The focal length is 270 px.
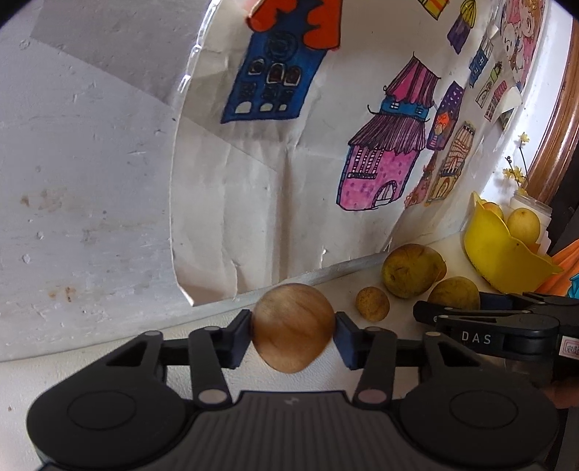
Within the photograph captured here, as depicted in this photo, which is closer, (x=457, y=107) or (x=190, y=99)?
(x=190, y=99)

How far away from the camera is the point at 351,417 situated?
0.048m

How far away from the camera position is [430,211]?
11.08 inches

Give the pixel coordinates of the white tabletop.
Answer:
(88,357)

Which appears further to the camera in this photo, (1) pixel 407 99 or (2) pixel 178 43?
(1) pixel 407 99

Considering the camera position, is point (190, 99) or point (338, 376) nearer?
point (190, 99)

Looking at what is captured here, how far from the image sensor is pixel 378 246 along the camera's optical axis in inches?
8.81

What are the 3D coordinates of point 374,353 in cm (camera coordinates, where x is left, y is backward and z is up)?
(-2.8, -8.2, -3.9)

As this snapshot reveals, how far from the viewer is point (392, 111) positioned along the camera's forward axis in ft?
0.465

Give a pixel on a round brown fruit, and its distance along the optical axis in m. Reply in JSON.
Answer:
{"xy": [292, 327], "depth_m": 0.127}

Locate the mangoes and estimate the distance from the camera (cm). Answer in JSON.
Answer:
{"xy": [411, 270], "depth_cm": 22.5}

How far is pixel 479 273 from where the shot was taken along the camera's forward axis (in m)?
0.364

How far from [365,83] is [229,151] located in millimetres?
77

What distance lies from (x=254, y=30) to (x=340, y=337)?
0.137 meters

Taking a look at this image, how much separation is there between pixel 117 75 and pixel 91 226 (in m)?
0.059

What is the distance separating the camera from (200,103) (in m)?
0.087

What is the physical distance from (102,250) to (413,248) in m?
0.240

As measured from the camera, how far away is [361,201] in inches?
6.97

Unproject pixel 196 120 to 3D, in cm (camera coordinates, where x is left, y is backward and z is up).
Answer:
(3.4, -9.0, 4.3)

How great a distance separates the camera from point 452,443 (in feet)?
0.111
